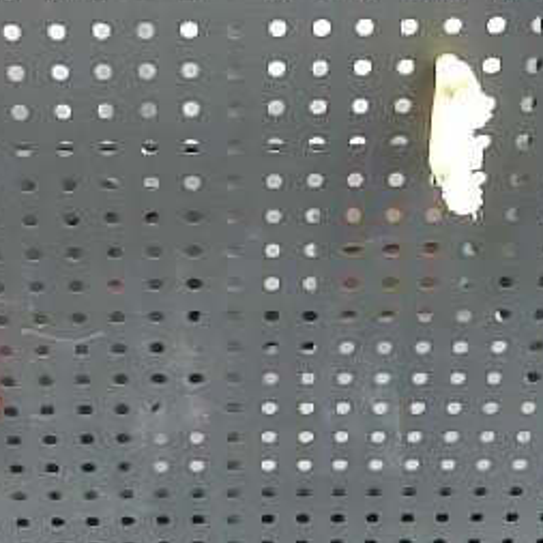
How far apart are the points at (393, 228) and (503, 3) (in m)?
0.098
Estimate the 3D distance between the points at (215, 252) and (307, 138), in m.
0.061
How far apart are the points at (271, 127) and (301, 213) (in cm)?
3.9
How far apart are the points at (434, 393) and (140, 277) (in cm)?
13.7
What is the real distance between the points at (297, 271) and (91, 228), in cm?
8.4
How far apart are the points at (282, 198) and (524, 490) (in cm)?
18.8
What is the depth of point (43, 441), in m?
0.460
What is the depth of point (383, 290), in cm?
42.8
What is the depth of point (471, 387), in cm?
45.0
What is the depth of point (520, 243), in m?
0.420
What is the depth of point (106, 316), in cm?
43.3
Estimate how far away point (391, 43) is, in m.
0.383
